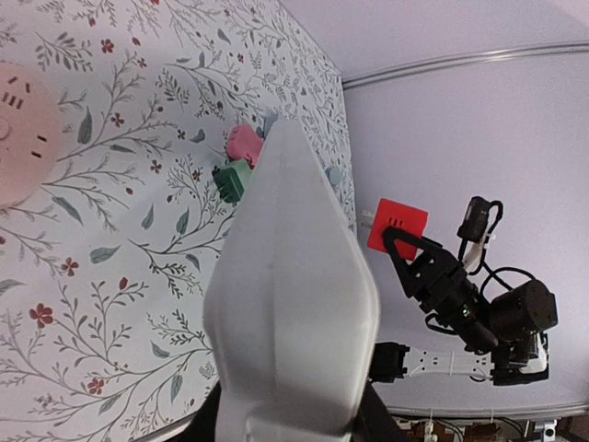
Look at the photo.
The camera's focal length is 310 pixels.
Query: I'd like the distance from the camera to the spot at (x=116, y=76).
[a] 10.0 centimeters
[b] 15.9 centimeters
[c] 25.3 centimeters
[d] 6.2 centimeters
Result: [c] 25.3 centimeters
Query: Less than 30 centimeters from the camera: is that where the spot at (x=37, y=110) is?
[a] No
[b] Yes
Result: [b] Yes
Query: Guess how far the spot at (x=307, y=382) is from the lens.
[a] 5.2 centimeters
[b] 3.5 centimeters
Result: [a] 5.2 centimeters
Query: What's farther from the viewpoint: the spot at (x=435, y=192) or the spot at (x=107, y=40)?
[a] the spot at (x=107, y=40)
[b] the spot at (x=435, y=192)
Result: [b] the spot at (x=435, y=192)
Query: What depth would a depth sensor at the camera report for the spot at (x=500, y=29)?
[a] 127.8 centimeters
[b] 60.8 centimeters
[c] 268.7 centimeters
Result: [b] 60.8 centimeters
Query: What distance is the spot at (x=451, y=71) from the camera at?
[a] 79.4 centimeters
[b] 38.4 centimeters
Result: [a] 79.4 centimeters
